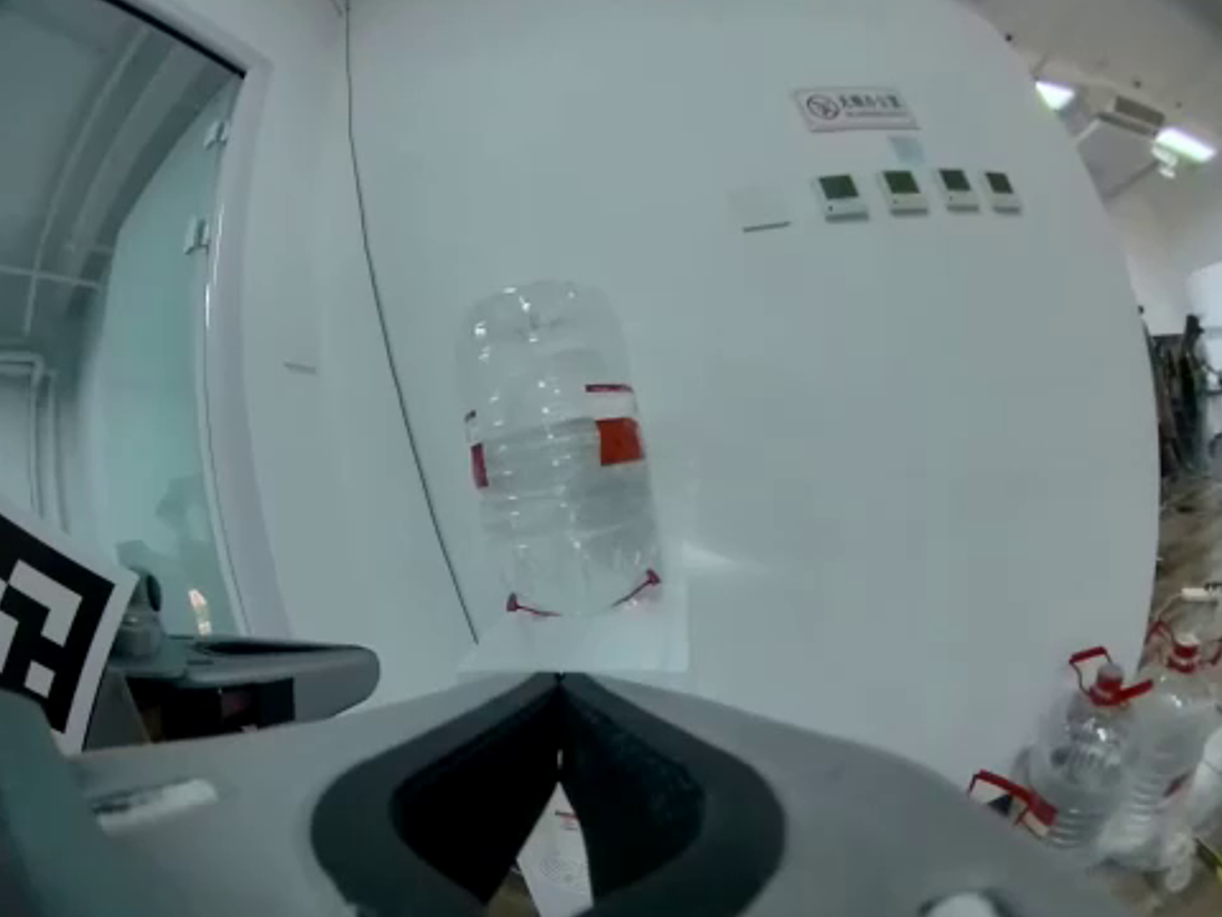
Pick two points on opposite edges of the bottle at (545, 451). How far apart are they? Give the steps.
Real span ~ 22.3 cm
Opposite edges: (472, 466), (640, 434)
Span in pixels = sqrt((640 - 472)**2 + (466 - 434)**2) = 171 px
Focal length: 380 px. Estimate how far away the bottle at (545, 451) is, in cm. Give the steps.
Distance from the camera = focal length * real span / span in pixels = 380 * 22.3 / 171 = 49.6 cm
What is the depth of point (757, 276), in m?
0.581
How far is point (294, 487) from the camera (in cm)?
73.9
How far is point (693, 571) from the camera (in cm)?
65.5
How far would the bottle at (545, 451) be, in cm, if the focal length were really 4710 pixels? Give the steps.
Distance from the camera = focal length * real span / span in pixels = 4710 * 22.3 / 171 = 614.2 cm
